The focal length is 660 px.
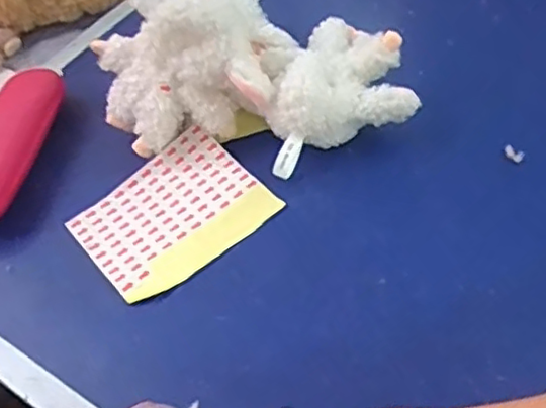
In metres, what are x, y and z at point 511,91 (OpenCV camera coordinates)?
(0.180, -0.085, 0.489)

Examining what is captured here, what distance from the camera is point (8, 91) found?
526 mm

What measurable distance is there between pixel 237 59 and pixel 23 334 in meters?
0.227

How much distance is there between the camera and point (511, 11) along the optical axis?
56.1 centimetres

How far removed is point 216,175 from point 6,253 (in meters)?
0.153

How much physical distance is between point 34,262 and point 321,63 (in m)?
0.242

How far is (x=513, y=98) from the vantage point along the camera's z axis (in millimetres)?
484

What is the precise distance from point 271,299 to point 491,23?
31.6cm

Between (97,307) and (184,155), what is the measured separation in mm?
127

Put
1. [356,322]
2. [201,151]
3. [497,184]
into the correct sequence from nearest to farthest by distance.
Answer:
[356,322]
[497,184]
[201,151]

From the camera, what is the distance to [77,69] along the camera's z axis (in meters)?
0.589

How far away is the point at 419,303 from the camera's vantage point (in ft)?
1.304

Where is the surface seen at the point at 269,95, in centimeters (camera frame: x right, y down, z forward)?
(-0.2, -7.6, 45.6)

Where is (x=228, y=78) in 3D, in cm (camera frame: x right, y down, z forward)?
(-3.2, -8.9, 46.4)

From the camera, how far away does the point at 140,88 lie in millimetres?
476

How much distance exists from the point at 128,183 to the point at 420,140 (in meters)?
0.213

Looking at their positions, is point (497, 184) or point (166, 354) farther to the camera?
point (497, 184)

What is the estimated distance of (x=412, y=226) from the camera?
42.9cm

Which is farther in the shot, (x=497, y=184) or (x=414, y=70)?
(x=414, y=70)

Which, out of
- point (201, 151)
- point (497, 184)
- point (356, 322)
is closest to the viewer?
point (356, 322)

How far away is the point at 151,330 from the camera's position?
1.343ft

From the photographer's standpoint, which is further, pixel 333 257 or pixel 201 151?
pixel 201 151

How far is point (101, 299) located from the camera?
16.87 inches
